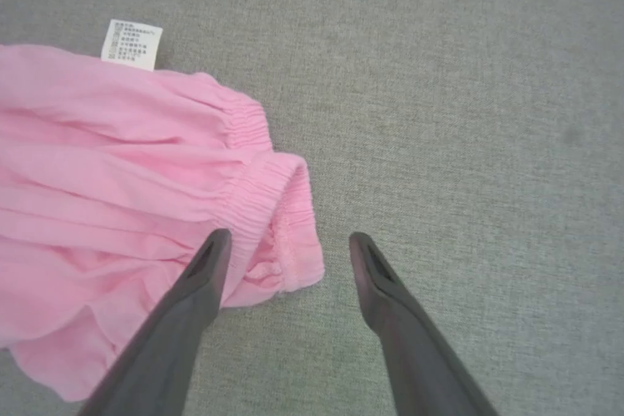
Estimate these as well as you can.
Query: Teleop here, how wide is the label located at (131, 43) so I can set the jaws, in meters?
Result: 0.026
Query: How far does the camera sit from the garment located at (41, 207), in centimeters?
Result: 12.9
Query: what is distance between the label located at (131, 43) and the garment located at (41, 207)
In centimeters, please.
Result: 8.6
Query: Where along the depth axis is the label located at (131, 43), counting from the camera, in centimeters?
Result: 14.2
